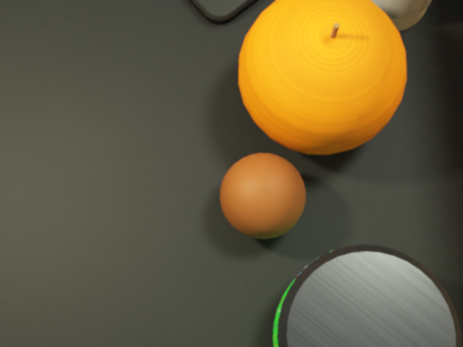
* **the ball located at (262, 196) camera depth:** 31.9 cm
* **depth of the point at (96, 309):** 34.5 cm
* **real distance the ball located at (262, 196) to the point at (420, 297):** 8.6 cm
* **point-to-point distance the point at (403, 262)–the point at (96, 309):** 15.4 cm
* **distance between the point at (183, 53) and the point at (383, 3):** 11.3 cm
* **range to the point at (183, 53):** 38.4 cm
